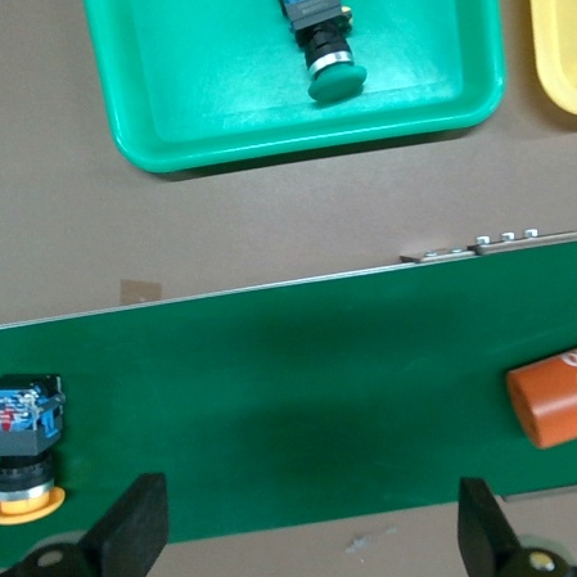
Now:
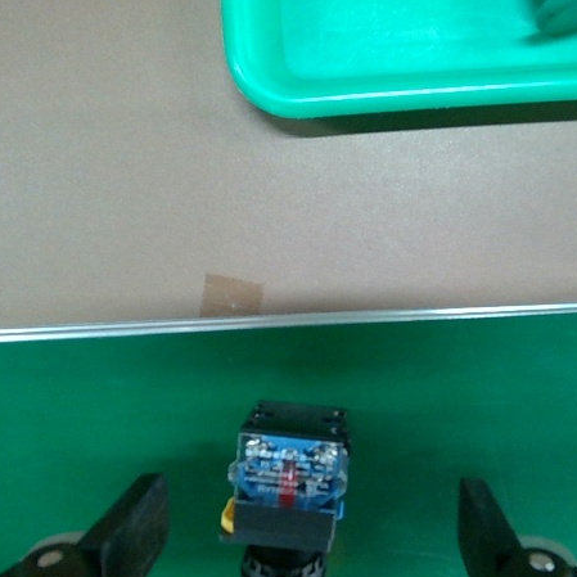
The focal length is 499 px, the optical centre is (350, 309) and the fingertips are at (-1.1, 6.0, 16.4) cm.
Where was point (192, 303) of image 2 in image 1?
[113, 300]
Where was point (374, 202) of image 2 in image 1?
[229, 220]
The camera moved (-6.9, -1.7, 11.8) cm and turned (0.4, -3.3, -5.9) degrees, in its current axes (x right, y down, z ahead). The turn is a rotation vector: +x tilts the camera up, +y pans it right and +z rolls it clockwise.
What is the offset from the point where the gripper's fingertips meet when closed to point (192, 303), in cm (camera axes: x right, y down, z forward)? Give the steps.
Same point in image 1: (113, 300)
Lens distortion: small
Corrected for the turn = (113, 300) rotated by (-0.4, 3.3, 5.9) degrees = (149, 281)
Shift in x = 149 - 192 = -43 px
Pixels from centre = 149 - 350 = -201 px
Depth = (focal length * move right - pixels from centre * move ahead) / shift = (499 * (-6.9) - (-201) * 11.8) / (-43) = (-3443.1 - (-2371.8)) / (-43) = -1071.3 / (-43) = 24.9 cm
Right of the camera = (x - centre x) * depth / focal length = (192 - 350) * 24.9 / 499 = -7.9 cm
Down from the camera = (y - centre y) * depth / focal length = (303 - 309) * 24.9 / 499 = -0.3 cm
Offset = (right, down, depth) - fingertips = (-7.9, -0.3, 24.9) - (-1.1, 6.0, 16.4) = (-6.8, -6.3, 8.5) cm
Between the fingers? no
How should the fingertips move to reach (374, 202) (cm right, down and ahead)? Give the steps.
Same point in image 1: (229, 220)
Lens distortion: small
Corrected for the turn = (229, 220) rotated by (-0.4, 3.3, 5.9) degrees = (269, 214)
Shift in x = 269 - 374 = -105 px
Pixels from centre = 269 - 350 = -81 px
Depth = (focal length * move right - pixels from centre * move ahead) / shift = (499 * (-6.9) - (-81) * 11.8) / (-105) = (-3443.1 - (-955.8)) / (-105) = -2487.3 / (-105) = 23.7 cm
Right of the camera = (x - centre x) * depth / focal length = (374 - 350) * 23.7 / 499 = 1.1 cm
Down from the camera = (y - centre y) * depth / focal length = (202 - 309) * 23.7 / 499 = -5.1 cm
Offset = (right, down, depth) - fingertips = (1.1, -5.1, 23.7) - (-1.1, 6.0, 16.4) = (2.2, -11.1, 7.3) cm
Between the fingers? no
